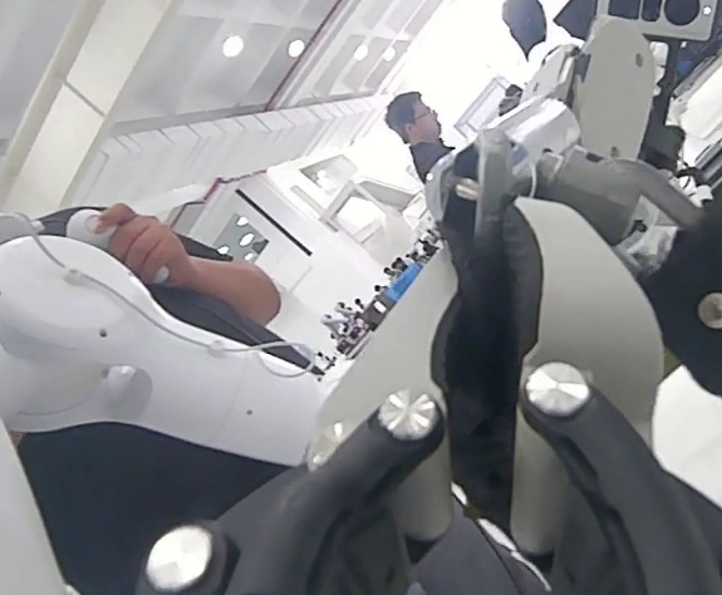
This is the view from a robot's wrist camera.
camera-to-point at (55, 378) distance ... 480 millimetres
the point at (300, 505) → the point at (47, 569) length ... 348 millimetres
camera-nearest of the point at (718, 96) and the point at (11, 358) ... the point at (11, 358)
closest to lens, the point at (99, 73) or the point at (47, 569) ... the point at (47, 569)
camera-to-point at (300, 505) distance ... 79 millimetres
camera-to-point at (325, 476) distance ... 82 millimetres
